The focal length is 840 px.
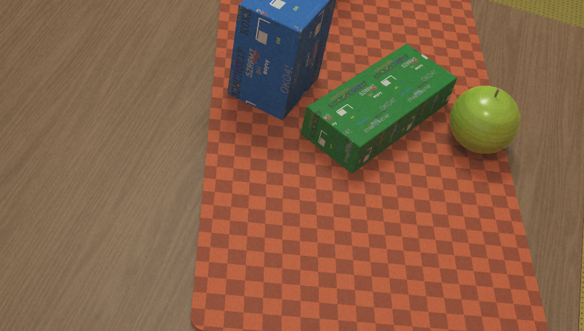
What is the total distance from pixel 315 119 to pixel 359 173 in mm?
68

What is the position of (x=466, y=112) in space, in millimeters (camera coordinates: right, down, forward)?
(172, -52, 828)

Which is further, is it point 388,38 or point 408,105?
point 388,38

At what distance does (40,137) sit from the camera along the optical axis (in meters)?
0.793

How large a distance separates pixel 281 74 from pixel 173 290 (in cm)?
24.1

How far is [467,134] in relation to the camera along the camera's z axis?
0.831 metres

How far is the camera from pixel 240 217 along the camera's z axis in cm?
76.1

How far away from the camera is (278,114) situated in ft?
2.788

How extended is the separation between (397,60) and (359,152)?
0.461 feet

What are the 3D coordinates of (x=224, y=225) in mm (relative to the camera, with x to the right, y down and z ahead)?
(-61, 53, 752)

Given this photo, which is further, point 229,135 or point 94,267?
point 229,135

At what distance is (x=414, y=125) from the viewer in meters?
0.869

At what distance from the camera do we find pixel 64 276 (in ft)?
2.276

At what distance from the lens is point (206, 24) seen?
0.944 m

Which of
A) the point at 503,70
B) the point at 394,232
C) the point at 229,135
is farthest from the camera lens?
the point at 503,70

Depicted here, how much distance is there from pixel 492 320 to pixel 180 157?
32.3 centimetres

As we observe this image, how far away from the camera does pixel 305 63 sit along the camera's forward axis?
0.833 m
